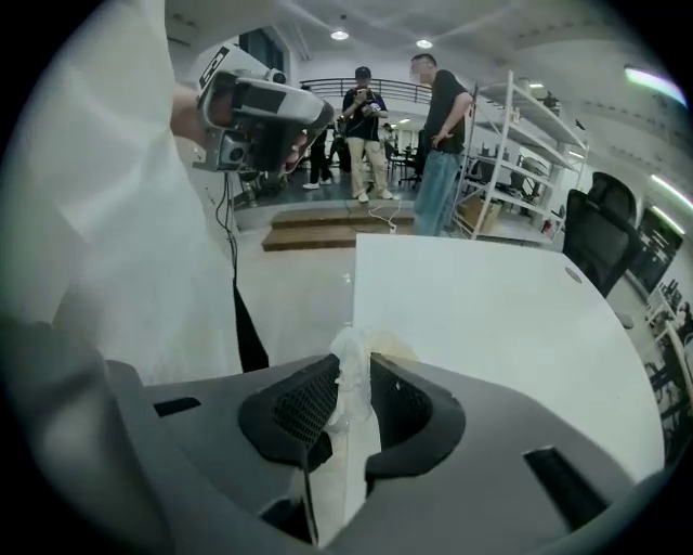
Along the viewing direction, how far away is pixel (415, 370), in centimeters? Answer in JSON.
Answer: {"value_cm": 8.1}
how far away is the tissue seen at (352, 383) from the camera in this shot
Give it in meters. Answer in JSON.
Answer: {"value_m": 0.100}
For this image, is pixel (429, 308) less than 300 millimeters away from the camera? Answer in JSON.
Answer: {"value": true}
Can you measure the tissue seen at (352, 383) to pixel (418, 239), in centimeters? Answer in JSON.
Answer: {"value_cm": 24.5}
